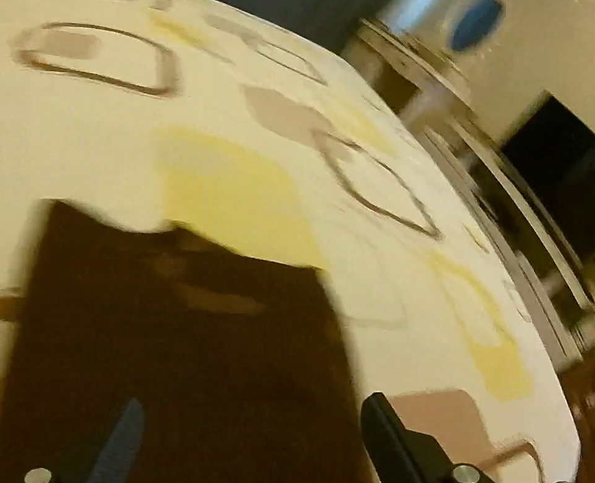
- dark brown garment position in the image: (180, 383)
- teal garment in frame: false
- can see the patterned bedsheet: true
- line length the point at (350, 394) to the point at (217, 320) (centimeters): 12.4
